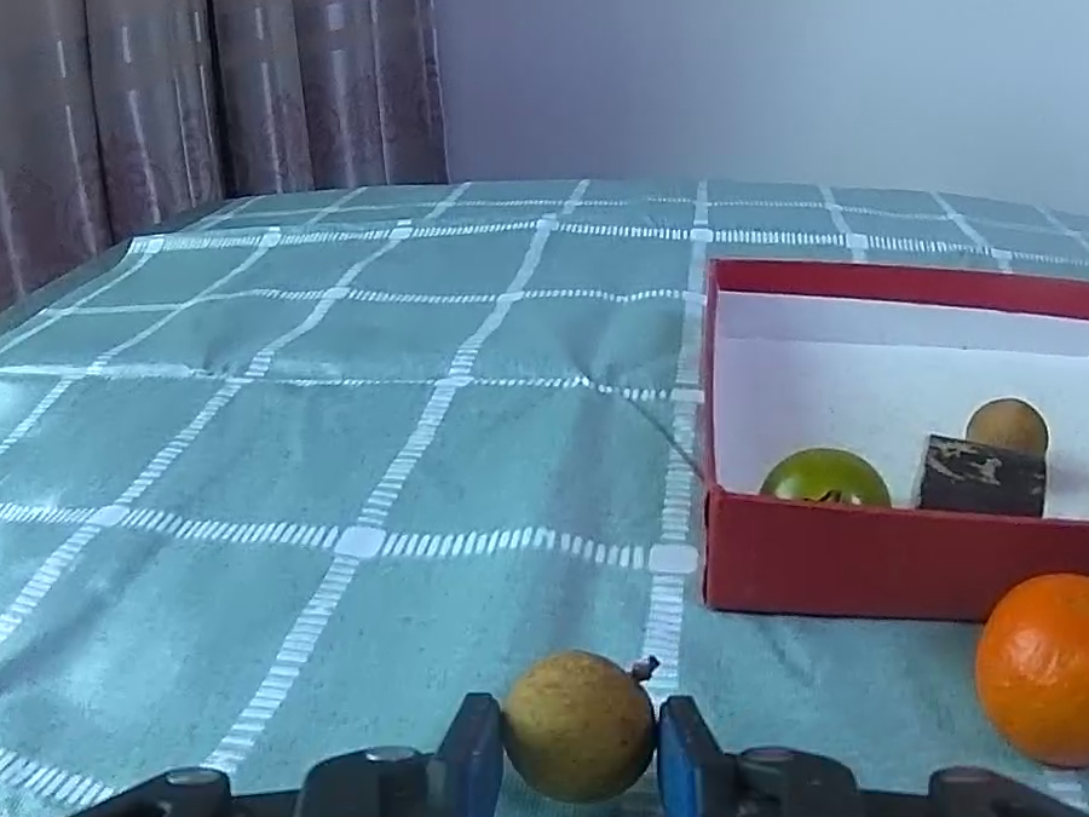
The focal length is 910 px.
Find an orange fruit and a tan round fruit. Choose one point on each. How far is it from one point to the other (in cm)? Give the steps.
Orange fruit: pixel (1069, 671), depth: about 15.8 cm
Tan round fruit: pixel (578, 720), depth: about 14.4 cm
Offset in the image plane: about 9.7 cm
Depth offset = 15.8 - 14.4 = 1.4 cm
Straight-line distance = sqrt(offset in the image plane^2 + depth offset^2) = sqrt(9.7^2 + 1.4^2) = 9.8 cm
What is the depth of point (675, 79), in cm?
111.8
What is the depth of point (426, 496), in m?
0.268
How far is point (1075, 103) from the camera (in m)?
0.928
